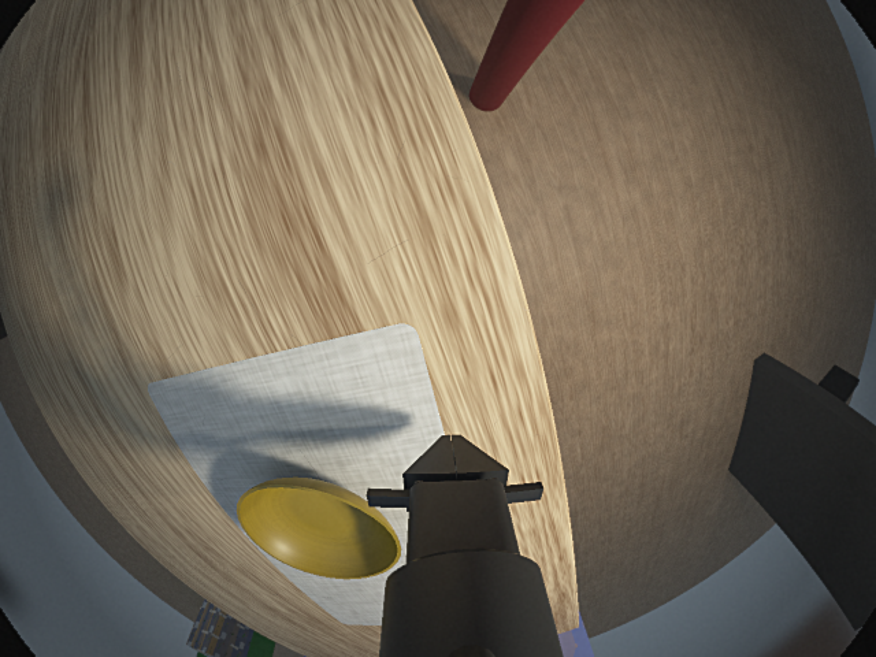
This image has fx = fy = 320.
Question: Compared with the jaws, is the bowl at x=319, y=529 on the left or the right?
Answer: left

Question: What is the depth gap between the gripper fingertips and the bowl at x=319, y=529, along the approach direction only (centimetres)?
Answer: 1.9

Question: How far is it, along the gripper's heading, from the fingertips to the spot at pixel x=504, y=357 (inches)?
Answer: 1.0

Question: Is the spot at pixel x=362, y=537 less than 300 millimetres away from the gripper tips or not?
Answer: Yes.

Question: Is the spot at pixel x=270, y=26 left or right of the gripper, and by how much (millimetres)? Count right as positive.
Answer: -110

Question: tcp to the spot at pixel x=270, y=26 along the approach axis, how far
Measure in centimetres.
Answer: 2.2

